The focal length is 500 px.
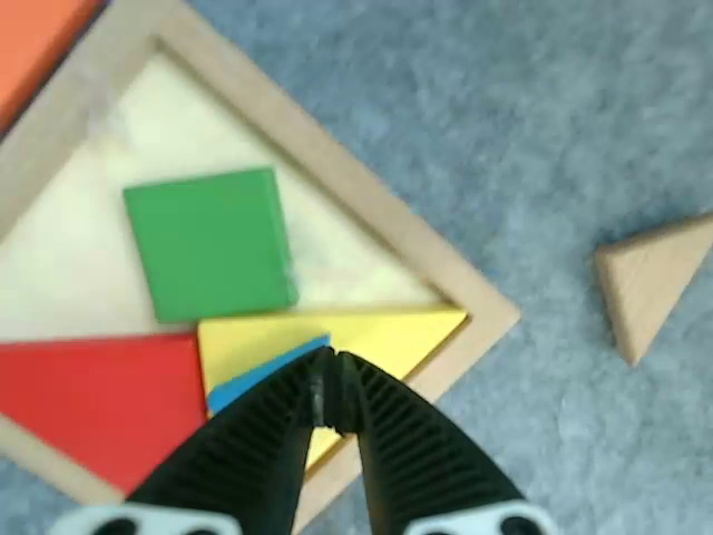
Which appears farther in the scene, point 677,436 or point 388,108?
point 677,436

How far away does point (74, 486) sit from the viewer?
13.6cm

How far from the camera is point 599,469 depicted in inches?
6.10

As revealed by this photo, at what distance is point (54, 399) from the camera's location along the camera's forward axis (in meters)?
0.13

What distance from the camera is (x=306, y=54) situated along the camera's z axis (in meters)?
0.12

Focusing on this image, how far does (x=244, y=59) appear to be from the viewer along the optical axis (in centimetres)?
11.6

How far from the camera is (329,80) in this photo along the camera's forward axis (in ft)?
0.41

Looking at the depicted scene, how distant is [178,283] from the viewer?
0.12 meters

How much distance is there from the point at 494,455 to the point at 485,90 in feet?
0.34

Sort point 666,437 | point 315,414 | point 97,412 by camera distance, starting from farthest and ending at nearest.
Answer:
point 666,437, point 97,412, point 315,414

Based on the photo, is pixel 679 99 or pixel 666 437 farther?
pixel 666 437

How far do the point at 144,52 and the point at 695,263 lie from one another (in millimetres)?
147

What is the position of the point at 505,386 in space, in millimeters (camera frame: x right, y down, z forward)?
(39, 35, 148)

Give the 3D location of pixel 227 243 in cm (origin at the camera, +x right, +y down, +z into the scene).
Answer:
(-3.5, -0.6, 12.3)

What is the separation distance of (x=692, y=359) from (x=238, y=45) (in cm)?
15.3

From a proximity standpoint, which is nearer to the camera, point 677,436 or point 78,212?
point 78,212

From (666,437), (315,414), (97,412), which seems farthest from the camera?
(666,437)

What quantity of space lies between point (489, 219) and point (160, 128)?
8.7 centimetres

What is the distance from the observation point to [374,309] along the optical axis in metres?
0.13

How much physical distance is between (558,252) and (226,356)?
0.09 metres

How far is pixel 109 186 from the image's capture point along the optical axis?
0.12 meters

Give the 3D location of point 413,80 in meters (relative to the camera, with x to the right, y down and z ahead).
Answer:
(0.011, -0.047, 0.127)

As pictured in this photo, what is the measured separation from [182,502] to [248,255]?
2.40 inches
